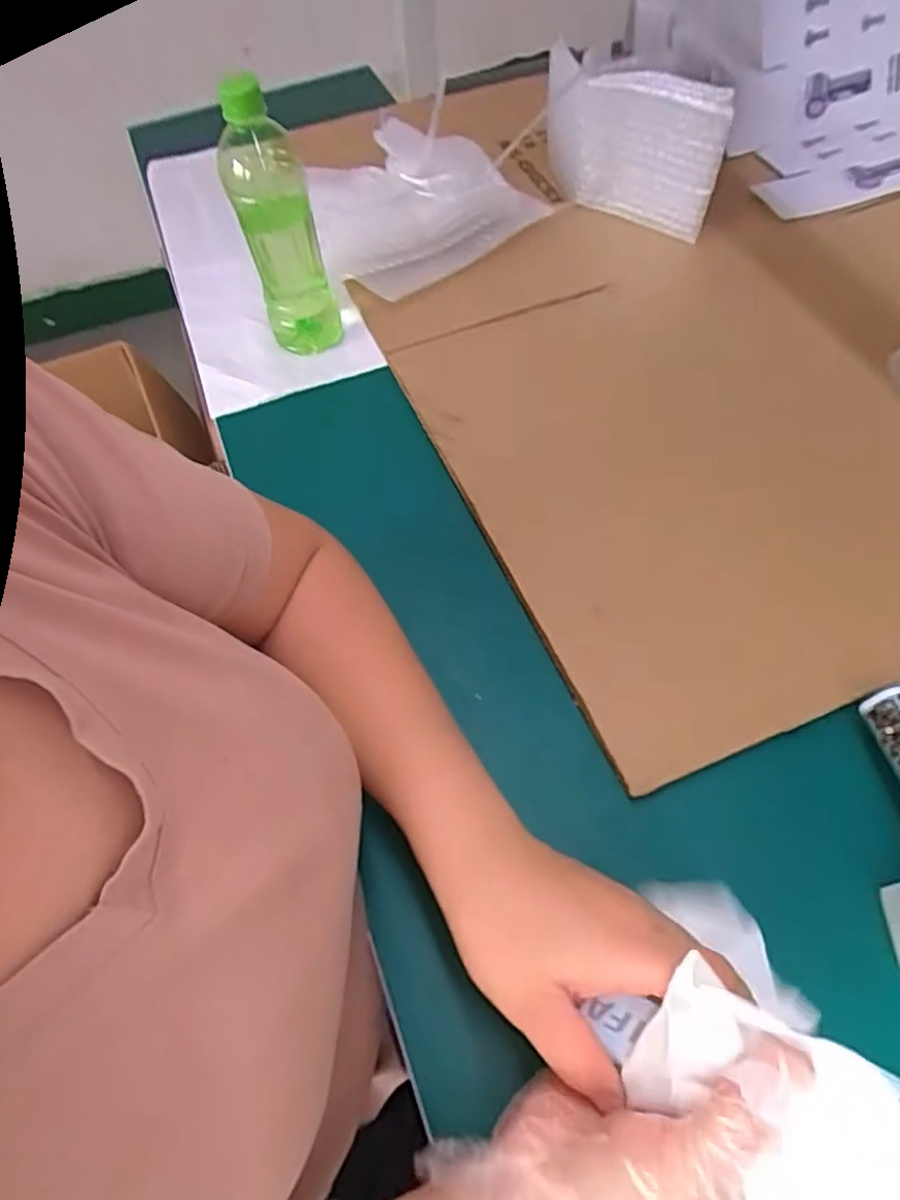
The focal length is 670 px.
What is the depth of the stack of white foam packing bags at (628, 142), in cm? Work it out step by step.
Endpoints: (546, 114), (722, 161)
Actual span ≈ 17.8 cm
Span in the image = √((722 − 546)² + (161 − 114)²) = 182 px
Distance from the camera = focal length × actual span / span in the image = 670 × 17.8 / 182 = 65.5 cm
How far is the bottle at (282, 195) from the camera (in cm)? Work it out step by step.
Endpoints: (227, 74), (322, 353)
Actual span ≈ 25.1 cm
Span in the image = √((322 − 227)² + (353 − 74)²) = 295 px
Distance from the camera = focal length × actual span / span in the image = 670 × 25.1 / 295 = 57.0 cm
